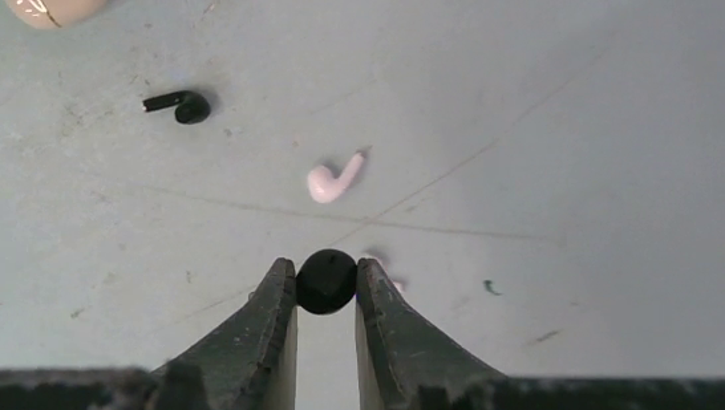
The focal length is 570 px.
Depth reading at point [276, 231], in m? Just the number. 0.289
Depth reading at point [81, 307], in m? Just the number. 0.278
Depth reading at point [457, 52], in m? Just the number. 0.287
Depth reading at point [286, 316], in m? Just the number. 0.103
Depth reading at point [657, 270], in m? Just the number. 0.335
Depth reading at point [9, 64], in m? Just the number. 0.249
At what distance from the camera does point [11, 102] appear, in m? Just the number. 0.252
